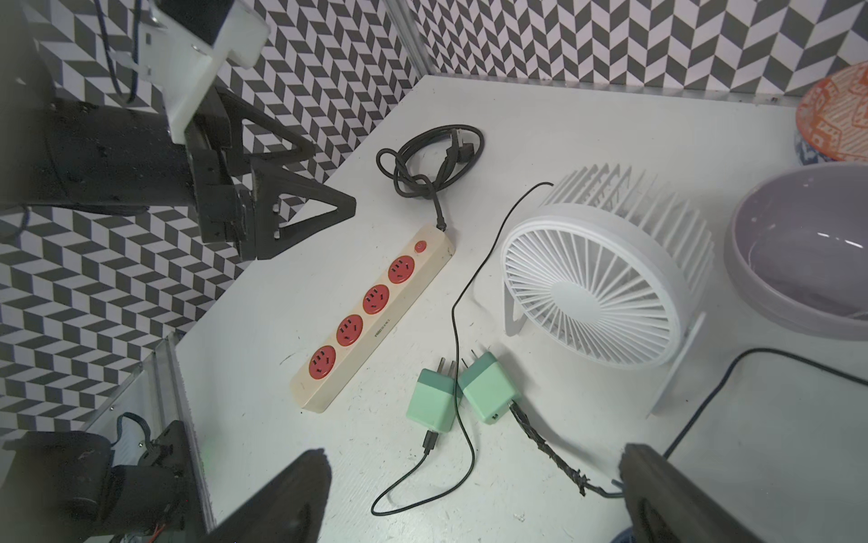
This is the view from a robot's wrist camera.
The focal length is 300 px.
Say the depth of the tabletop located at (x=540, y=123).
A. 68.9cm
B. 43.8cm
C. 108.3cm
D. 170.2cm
B
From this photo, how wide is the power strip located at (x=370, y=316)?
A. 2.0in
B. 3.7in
A
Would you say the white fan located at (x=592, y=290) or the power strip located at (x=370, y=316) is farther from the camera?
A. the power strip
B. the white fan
A
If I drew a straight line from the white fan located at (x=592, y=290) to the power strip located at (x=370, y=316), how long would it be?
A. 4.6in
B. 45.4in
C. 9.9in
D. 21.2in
C
